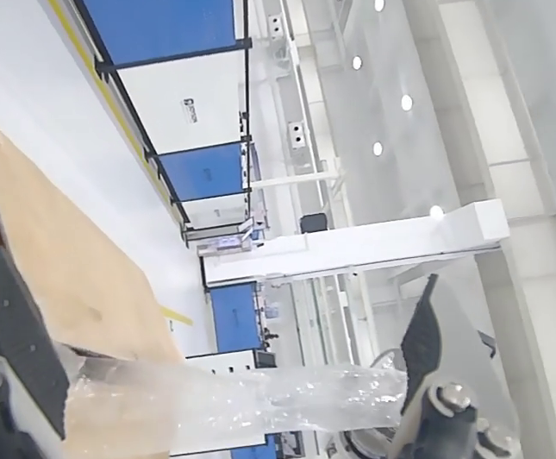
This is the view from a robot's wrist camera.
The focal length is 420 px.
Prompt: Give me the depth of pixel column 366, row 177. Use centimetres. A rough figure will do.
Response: 820

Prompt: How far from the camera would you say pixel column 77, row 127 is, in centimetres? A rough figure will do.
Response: 240

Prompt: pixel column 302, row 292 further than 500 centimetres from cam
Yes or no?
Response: Yes

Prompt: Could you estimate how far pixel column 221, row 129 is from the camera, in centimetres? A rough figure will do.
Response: 415

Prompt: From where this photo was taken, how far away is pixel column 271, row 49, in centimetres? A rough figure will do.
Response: 781

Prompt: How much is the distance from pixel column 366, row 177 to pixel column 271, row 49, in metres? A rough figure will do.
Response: 2.97

